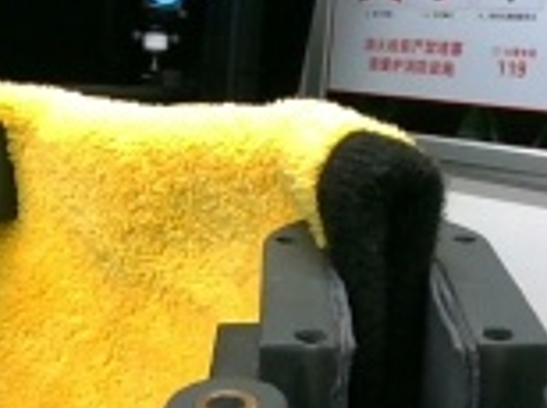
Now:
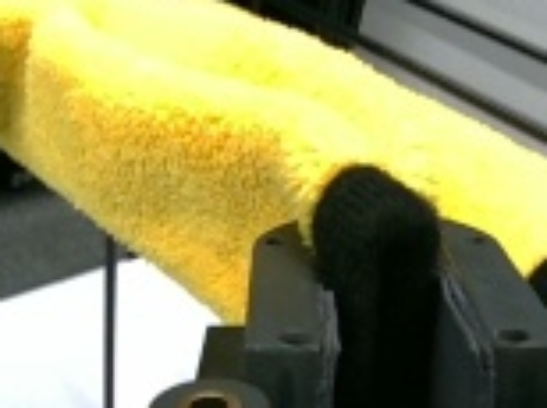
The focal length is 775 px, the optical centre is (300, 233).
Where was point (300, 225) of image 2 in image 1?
moved
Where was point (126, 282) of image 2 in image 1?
out of view
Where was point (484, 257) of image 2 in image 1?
on the gripper
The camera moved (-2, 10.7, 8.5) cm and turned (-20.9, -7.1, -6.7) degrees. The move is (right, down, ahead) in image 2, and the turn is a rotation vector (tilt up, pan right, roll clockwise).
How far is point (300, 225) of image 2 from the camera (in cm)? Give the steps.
In image 1: it moved, so can't triangulate
Depth by eye ≈ 11.0 cm
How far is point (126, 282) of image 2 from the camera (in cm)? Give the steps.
In image 1: out of view, so can't triangulate
Depth by eye ≈ 54.1 cm
